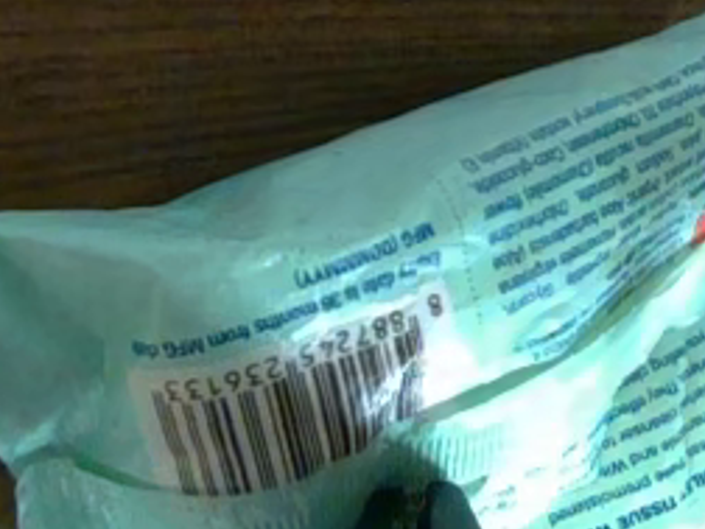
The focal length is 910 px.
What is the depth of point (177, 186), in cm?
9.6
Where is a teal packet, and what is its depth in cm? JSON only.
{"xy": [538, 298], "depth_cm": 9.8}
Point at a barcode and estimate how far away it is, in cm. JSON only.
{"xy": [258, 435], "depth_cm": 8.6}
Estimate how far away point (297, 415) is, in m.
0.087
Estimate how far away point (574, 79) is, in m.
0.101
